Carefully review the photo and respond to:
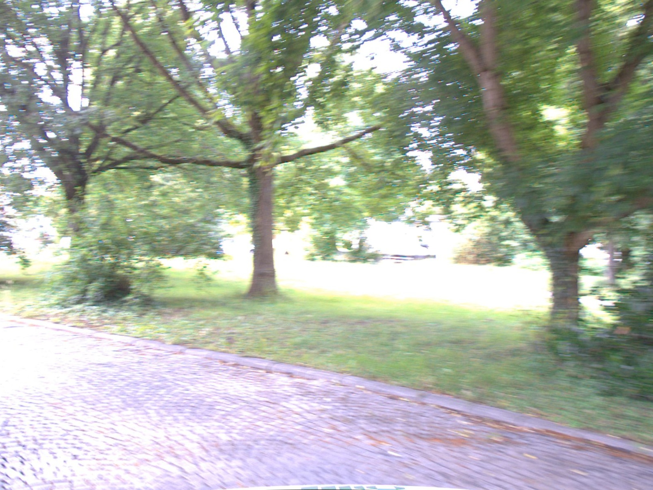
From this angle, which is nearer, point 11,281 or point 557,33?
point 557,33

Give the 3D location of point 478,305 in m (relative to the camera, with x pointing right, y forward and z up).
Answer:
(3.63, 15.85, -1.39)

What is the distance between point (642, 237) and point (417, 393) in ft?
8.10

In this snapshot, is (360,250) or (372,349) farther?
(360,250)

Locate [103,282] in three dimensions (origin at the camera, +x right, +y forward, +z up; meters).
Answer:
(-4.11, 12.11, -0.67)

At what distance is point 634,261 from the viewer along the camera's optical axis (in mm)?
6561

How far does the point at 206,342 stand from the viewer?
8950 mm

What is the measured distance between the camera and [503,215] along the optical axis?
6.47 m

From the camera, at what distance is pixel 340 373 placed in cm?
713

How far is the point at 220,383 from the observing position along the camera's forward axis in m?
6.81

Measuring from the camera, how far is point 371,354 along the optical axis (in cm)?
783

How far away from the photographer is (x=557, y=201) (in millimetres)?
5511

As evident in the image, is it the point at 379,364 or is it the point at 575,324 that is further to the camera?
the point at 379,364

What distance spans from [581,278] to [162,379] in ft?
16.1

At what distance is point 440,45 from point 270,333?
5622 millimetres

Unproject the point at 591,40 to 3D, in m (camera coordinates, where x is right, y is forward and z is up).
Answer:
(1.70, 4.23, 1.25)

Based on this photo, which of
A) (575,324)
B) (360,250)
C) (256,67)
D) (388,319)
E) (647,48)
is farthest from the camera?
(360,250)

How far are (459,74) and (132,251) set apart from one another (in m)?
7.14

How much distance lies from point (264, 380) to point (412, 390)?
1576 millimetres

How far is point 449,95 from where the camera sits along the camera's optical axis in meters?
7.99

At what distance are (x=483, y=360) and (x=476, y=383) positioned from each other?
50.8 inches

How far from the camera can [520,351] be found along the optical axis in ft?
26.3

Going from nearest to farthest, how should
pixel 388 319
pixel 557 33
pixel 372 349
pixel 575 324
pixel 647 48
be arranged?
pixel 557 33 → pixel 647 48 → pixel 575 324 → pixel 372 349 → pixel 388 319
